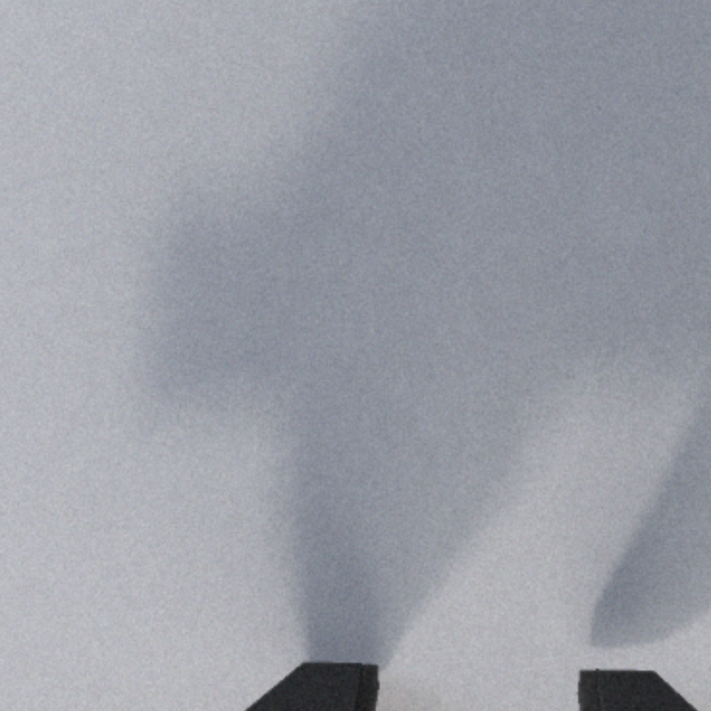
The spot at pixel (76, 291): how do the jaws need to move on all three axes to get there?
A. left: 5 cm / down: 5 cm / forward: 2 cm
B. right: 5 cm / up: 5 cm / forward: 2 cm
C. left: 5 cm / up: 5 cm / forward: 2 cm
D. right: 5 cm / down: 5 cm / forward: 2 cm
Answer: C. left: 5 cm / up: 5 cm / forward: 2 cm
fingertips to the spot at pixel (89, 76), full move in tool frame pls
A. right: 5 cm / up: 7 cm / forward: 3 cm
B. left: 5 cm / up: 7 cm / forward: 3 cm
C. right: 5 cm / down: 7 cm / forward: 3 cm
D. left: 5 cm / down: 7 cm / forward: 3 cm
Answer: B. left: 5 cm / up: 7 cm / forward: 3 cm
